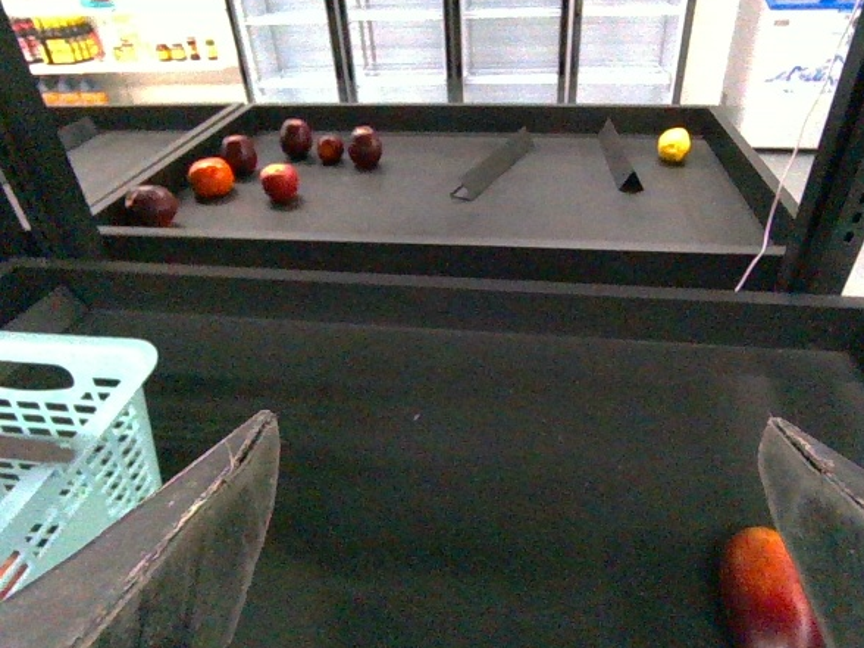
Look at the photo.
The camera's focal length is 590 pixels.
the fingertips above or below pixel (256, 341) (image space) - below
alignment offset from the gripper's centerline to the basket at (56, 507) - left by 29.5 cm, then down by 25.2 cm
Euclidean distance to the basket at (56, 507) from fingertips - 43.6 cm
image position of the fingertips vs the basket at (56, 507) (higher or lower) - higher
